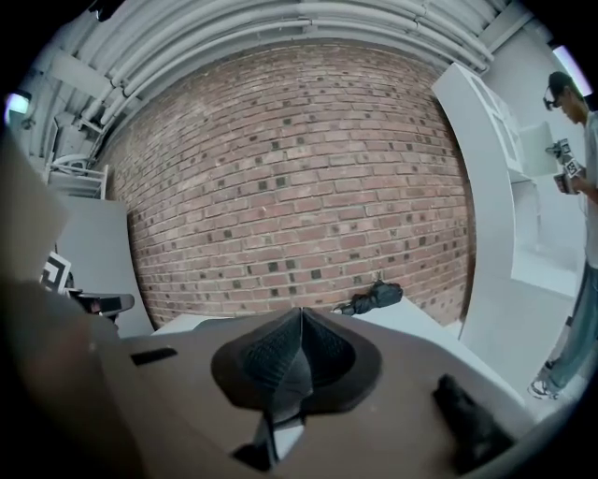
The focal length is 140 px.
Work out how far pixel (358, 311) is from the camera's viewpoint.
498 millimetres.
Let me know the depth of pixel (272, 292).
606 millimetres.
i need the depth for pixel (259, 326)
74 millimetres.
